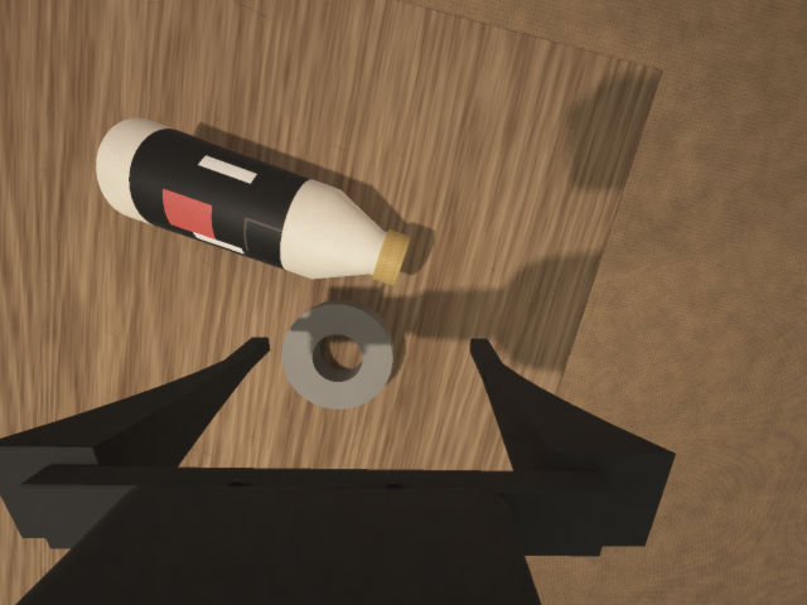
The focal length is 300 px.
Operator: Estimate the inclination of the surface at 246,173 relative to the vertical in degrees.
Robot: 51
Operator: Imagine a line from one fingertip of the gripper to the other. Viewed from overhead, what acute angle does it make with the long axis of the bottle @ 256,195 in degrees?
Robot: 19
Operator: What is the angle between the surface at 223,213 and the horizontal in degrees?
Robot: 12
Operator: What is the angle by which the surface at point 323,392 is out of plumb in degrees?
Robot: 90
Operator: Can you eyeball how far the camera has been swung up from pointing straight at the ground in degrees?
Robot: 10
